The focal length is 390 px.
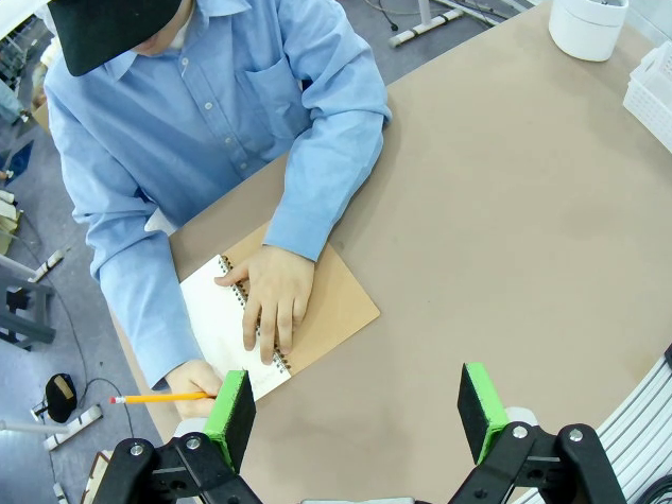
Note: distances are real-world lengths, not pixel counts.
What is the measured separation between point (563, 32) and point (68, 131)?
826mm

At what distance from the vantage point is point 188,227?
0.587 meters

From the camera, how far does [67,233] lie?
1856mm

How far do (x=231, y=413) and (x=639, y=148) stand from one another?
0.680 m

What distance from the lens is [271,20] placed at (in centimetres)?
46.6

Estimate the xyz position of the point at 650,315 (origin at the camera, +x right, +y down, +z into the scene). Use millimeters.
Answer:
(429, 85, 393)

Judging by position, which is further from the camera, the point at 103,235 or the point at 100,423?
the point at 100,423

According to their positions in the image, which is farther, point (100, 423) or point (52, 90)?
point (100, 423)

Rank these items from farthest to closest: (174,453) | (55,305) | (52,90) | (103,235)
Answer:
1. (55,305)
2. (103,235)
3. (52,90)
4. (174,453)

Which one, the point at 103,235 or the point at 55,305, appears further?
the point at 55,305

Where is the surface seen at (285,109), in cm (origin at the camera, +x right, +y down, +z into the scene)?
(-7.9, -22.1, 56.6)

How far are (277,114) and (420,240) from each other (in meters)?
0.292

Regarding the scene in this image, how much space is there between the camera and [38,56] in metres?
2.856

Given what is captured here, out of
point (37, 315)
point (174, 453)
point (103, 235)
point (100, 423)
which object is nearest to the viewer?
point (174, 453)

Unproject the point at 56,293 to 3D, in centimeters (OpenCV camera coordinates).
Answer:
(-155.1, 22.6, 173.1)

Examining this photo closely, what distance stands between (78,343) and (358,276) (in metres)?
1.772

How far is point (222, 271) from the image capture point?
543mm

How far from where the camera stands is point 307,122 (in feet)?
2.007

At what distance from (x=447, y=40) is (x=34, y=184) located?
112.52 inches

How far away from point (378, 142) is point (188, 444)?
482 mm

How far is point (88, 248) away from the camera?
5.809ft

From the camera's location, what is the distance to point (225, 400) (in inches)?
4.52

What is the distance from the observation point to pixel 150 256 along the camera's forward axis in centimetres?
51.2
